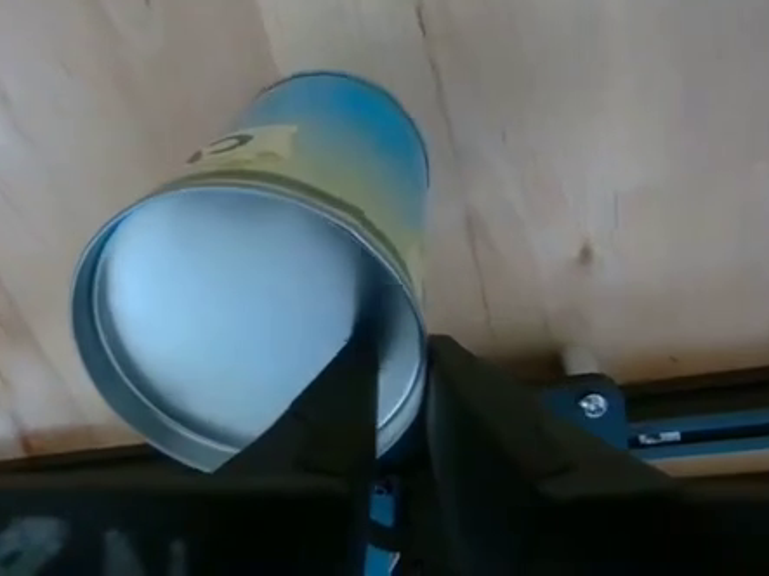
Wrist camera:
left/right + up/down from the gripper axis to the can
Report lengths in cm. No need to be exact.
left 2 / up 4
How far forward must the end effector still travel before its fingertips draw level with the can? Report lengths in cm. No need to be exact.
1
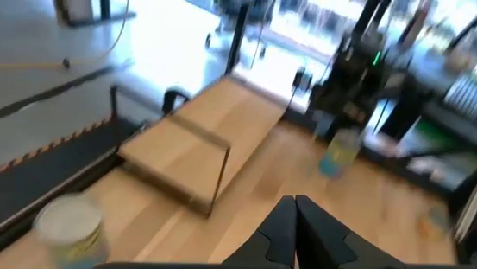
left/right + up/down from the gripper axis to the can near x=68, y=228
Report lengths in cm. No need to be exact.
left 25 / down 14
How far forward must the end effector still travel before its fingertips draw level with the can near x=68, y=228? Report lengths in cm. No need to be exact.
18
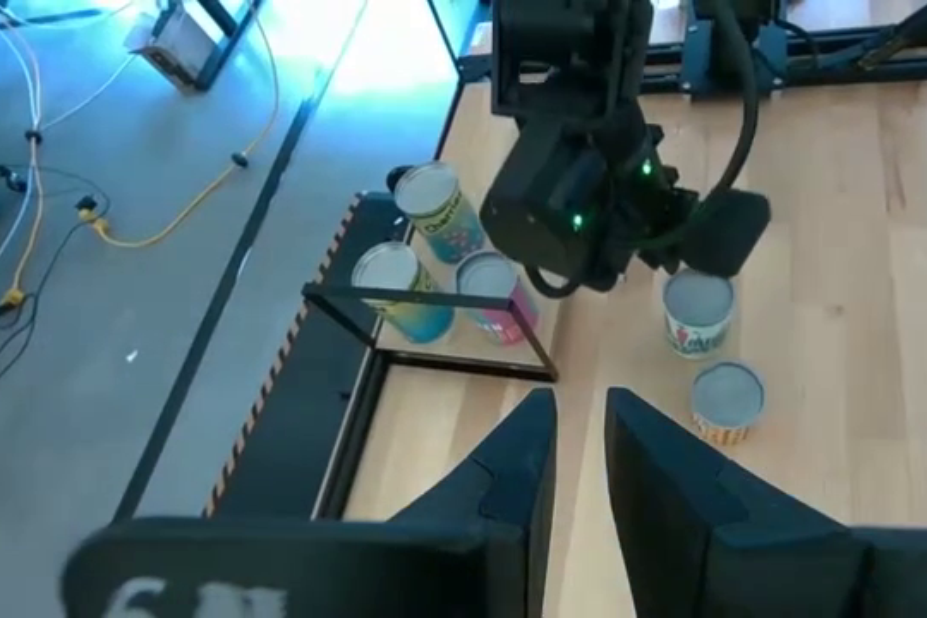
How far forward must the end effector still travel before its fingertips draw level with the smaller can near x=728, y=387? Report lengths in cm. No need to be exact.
35
